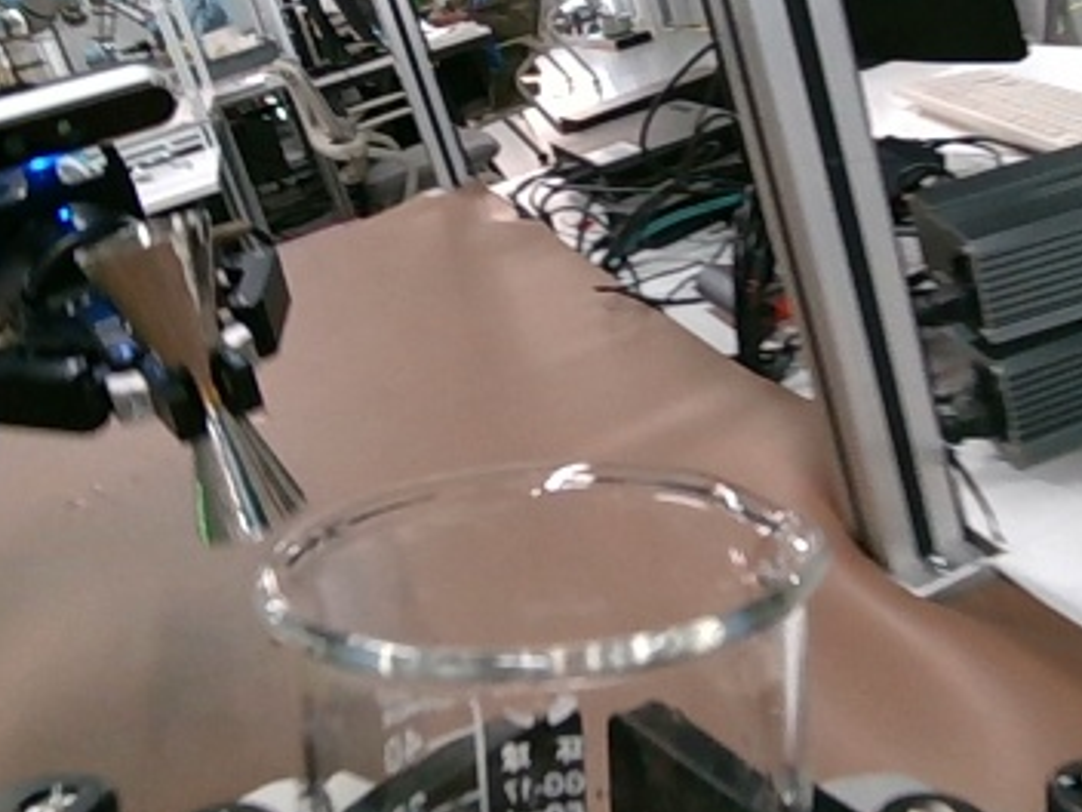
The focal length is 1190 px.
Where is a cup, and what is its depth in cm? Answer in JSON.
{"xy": [557, 653], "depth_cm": 9.8}
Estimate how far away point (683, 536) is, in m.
0.139
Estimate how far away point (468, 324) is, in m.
1.042
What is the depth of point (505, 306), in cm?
106.1
